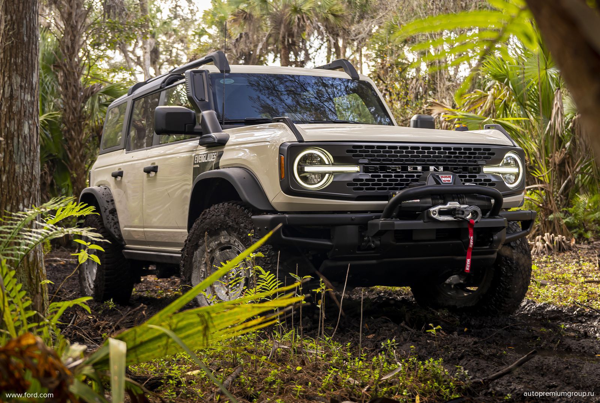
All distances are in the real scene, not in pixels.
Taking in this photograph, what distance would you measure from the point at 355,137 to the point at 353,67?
1.99 m

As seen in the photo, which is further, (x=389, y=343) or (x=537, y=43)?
(x=389, y=343)

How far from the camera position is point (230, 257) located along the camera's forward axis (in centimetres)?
419

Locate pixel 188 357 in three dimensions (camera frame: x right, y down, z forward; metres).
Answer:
(-0.59, 0.83, 3.29)

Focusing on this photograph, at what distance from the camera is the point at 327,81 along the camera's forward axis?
5422 mm

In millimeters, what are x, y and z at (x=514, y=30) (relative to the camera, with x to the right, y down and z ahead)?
(407, -325, 1172)

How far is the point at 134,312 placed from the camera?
5414mm

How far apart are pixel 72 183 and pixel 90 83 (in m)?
2.83

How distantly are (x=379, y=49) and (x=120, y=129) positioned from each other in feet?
47.8

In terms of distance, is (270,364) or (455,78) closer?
(270,364)

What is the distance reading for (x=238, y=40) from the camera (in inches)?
830

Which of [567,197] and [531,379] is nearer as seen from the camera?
[531,379]

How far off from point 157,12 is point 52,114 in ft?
68.6

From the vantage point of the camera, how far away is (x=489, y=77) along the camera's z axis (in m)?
9.88

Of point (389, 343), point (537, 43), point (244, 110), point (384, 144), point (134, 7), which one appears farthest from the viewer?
point (134, 7)

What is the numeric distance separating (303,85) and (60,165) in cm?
782

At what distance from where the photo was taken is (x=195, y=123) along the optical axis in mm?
4637

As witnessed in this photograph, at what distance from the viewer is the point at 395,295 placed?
6.01m

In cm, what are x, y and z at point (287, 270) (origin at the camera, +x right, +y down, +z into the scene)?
(-8, 44, 393)

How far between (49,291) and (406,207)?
4191 mm

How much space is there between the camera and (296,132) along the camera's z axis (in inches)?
151

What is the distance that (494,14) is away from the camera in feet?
3.86

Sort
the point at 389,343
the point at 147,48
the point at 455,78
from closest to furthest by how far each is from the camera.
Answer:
the point at 389,343, the point at 455,78, the point at 147,48
